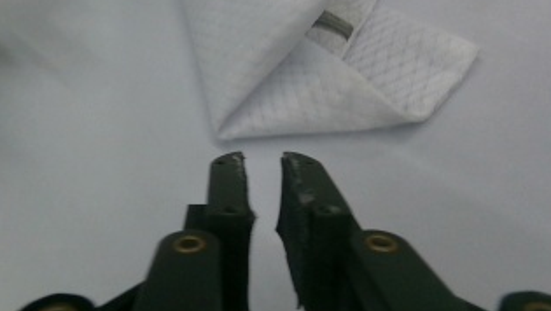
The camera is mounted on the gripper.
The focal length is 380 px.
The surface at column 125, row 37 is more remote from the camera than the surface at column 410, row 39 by 0.044 m.
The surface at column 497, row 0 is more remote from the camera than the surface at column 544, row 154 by 0.039 m.
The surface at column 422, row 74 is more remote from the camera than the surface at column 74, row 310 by 0.128 m.
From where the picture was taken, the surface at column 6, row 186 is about 0.201 m away.
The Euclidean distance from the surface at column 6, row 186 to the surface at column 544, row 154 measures 0.262 m.
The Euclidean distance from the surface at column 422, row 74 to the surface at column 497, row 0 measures 0.055 m.
